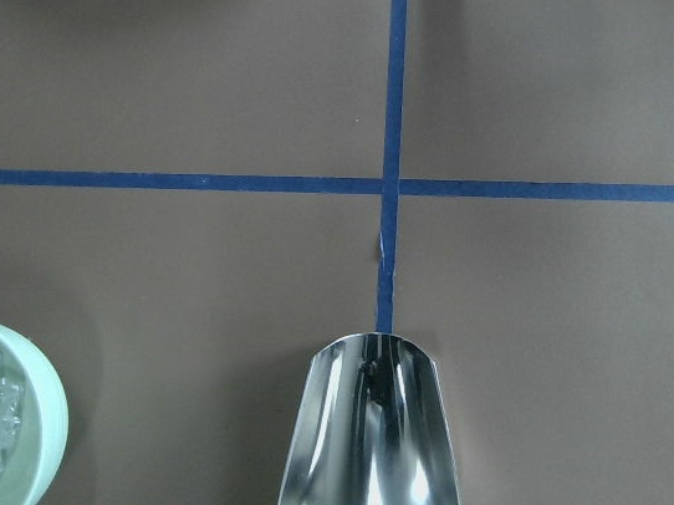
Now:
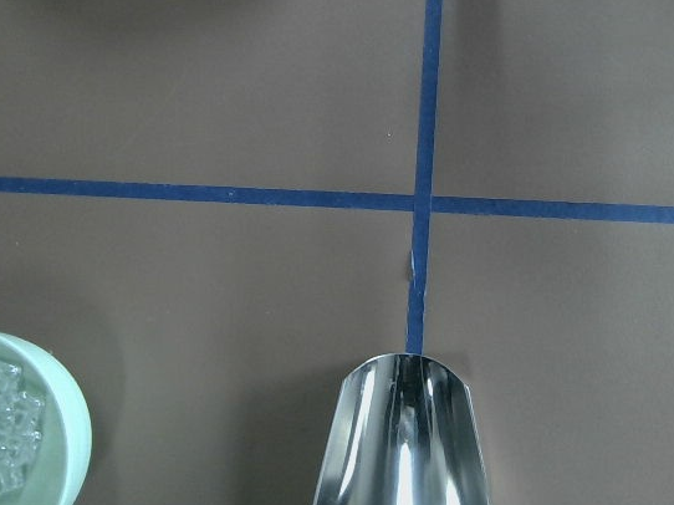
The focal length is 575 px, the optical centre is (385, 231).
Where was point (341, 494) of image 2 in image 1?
[311, 472]
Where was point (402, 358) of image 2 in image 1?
[371, 338]
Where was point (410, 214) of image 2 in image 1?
[379, 197]
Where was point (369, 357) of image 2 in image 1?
[339, 337]
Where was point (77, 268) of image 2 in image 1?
[55, 256]
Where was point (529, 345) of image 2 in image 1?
[496, 322]
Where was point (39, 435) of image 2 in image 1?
[18, 421]
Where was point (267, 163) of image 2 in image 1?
[239, 150]
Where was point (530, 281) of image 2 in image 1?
[496, 260]
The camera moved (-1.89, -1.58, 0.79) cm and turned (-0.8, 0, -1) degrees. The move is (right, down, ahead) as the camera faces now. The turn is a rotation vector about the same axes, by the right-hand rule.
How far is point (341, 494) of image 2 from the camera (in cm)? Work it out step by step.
In image 1: (311, 472)
Lens distortion: small
Without the rotation = (311, 472) rotated by (0.8, 0, 1) degrees = (307, 461)
Disparity in x = 307 - 341 = -34 px
Pixels from centre = 307 - 385 = -78 px
Depth = (focal length · move right - pixels from centre · move ahead) / disparity = (575 · (-1.89) - (-78) · 0.79) / (-34) = (-1086.75 - (-61.62)) / (-34) = -1025.13 / (-34) = 30.2 cm
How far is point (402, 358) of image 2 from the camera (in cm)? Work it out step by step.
In image 1: (371, 338)
Lens distortion: small
Without the rotation = (371, 338) rotated by (0.8, 0, 1) degrees = (369, 329)
Disparity in x = 369 - 402 = -33 px
Pixels from centre = 369 - 385 = -16 px
Depth = (focal length · move right - pixels from centre · move ahead) / disparity = (575 · (-1.89) - (-16) · 0.79) / (-33) = (-1086.75 - (-12.64)) / (-33) = -1074.11 / (-33) = 32.5 cm
